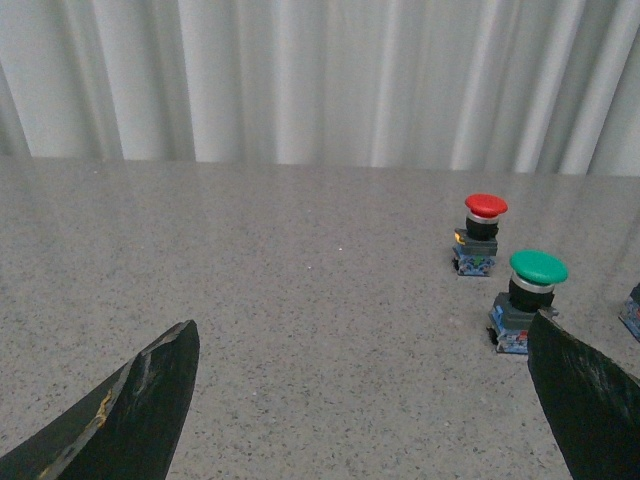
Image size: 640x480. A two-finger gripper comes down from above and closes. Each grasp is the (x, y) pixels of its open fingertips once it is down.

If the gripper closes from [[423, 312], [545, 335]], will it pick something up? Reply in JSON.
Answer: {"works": false, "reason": "misses"}

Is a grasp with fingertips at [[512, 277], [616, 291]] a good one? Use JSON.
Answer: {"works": false, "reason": "slips"}

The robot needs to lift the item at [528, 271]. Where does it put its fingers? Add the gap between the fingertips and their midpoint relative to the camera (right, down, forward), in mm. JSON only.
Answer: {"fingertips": [[489, 296], [564, 298]], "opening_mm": 56, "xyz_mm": [152, 38, 291]}

